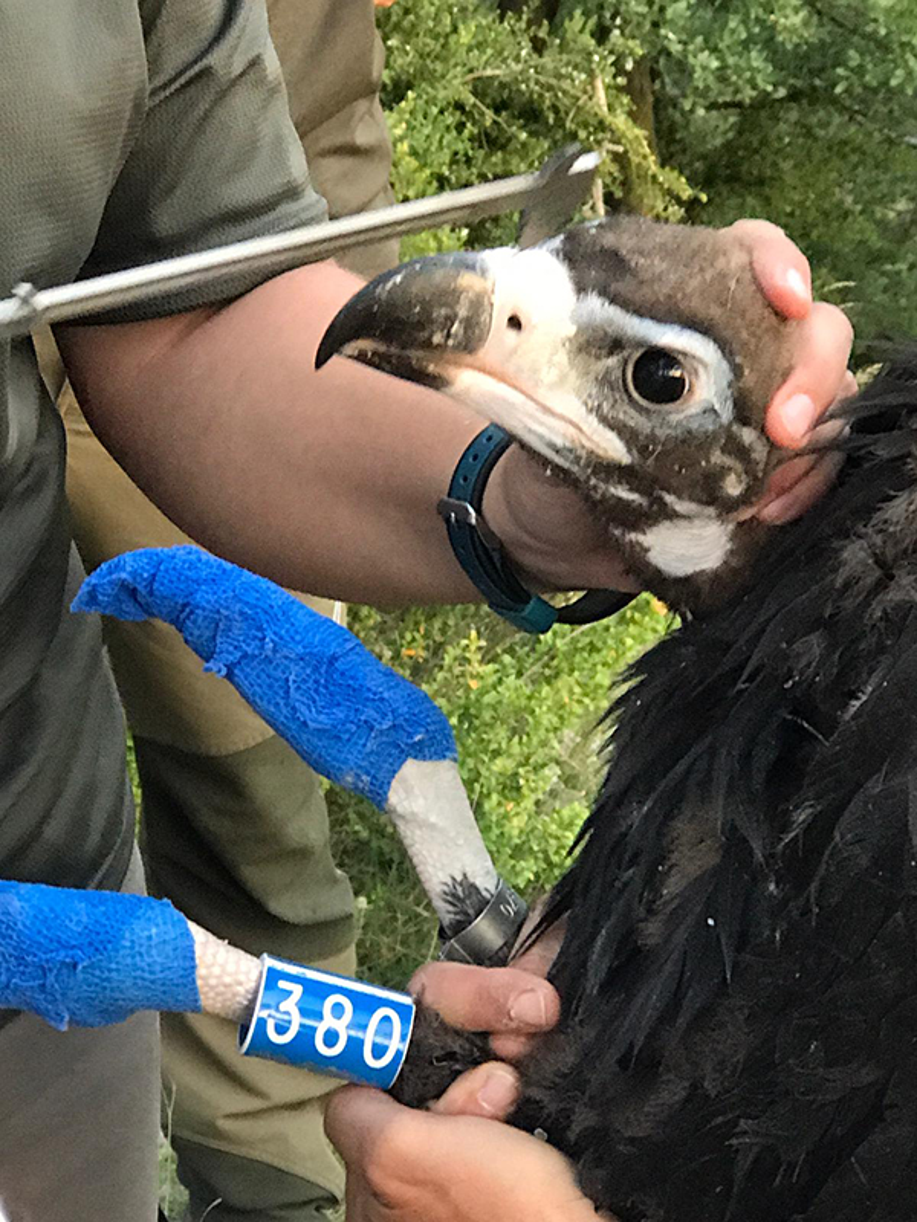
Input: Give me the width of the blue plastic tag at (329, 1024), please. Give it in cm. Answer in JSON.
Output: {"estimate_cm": 3.1}
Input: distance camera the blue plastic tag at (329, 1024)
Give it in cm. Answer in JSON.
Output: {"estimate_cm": 66.5}
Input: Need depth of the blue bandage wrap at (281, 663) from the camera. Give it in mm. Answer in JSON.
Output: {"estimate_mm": 706}
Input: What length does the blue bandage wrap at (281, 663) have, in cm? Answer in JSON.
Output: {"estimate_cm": 13.0}
